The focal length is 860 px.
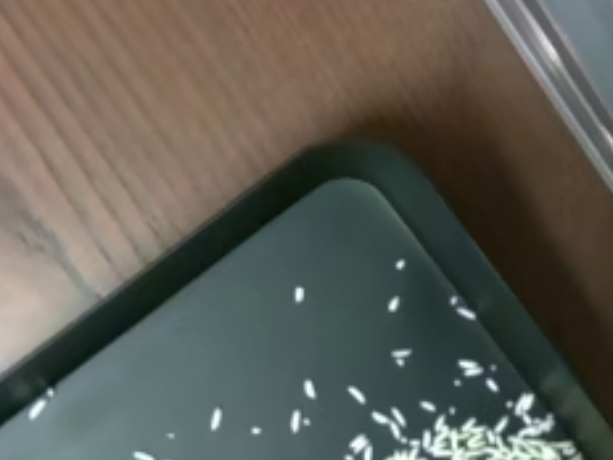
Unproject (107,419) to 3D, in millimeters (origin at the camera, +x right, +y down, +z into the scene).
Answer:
(-60, 59, 282)

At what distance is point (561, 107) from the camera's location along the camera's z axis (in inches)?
11.08

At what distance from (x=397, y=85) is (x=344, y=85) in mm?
17

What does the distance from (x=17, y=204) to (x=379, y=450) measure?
0.446ft

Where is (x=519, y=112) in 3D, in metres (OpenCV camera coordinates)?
(0.072, -0.040, 0.283)

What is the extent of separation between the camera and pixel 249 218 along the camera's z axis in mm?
278

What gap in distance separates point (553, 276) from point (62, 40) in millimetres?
172

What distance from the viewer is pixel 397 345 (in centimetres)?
28.2

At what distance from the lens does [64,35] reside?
283 millimetres

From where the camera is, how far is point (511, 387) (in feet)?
0.927

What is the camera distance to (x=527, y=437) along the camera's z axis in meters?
0.283

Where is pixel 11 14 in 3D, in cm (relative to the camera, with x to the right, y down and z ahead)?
(-8.6, -6.4, 28.3)

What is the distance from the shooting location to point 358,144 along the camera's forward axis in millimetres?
276

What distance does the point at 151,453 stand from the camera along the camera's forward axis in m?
0.282

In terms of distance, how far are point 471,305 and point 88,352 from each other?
0.121 m

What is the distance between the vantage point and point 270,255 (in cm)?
28.1

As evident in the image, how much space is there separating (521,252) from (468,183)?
0.029m

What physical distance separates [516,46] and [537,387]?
11.6 cm
